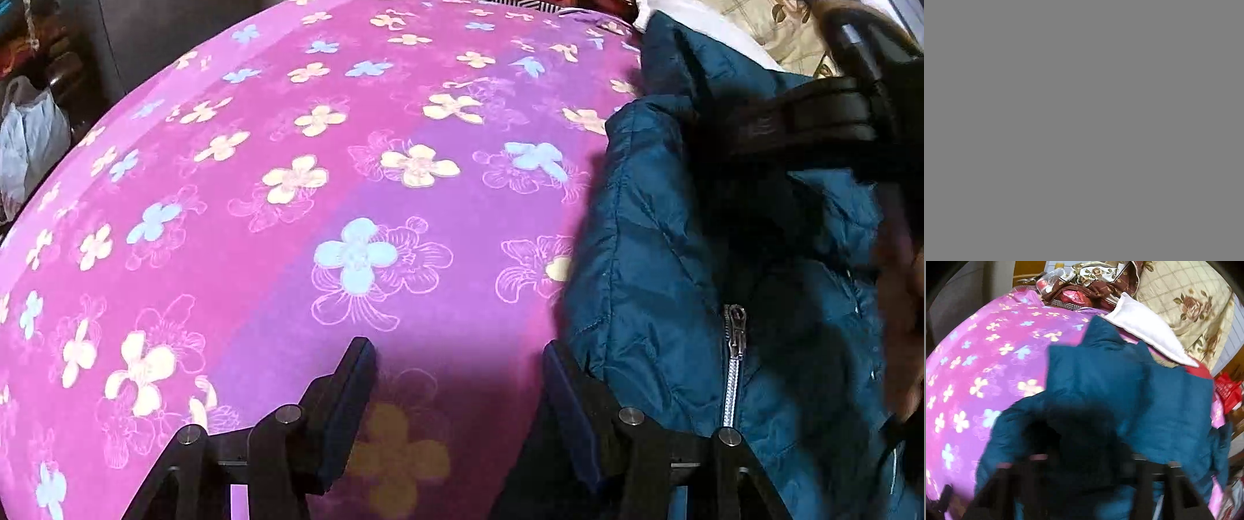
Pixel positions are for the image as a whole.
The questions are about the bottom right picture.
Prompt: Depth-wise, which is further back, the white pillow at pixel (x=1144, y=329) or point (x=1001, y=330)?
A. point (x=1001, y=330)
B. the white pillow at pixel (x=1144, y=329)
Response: B.

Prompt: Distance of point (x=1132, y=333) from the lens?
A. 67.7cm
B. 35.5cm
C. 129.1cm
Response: B.

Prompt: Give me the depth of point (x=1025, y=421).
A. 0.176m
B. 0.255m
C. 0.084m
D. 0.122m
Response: D.

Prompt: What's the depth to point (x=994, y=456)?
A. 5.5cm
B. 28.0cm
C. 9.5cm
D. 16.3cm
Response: C.

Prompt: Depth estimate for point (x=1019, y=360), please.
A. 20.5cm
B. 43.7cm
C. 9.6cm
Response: A.

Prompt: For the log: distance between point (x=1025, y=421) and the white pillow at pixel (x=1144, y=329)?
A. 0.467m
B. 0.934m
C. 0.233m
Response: A.

